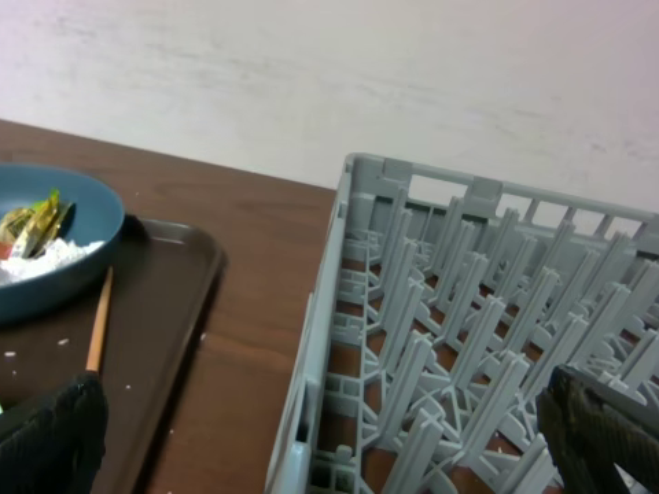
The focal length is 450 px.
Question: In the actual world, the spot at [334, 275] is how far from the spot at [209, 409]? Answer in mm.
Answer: Approximately 122 millimetres.

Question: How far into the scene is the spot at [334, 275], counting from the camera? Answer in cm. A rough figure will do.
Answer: Approximately 27 centimetres.

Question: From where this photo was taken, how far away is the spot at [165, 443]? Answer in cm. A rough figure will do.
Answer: Approximately 26 centimetres.

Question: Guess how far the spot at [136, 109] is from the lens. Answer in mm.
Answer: Approximately 599 millimetres.

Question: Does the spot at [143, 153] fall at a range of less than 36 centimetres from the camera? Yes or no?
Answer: No.

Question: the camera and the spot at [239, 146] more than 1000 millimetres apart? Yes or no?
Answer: No.

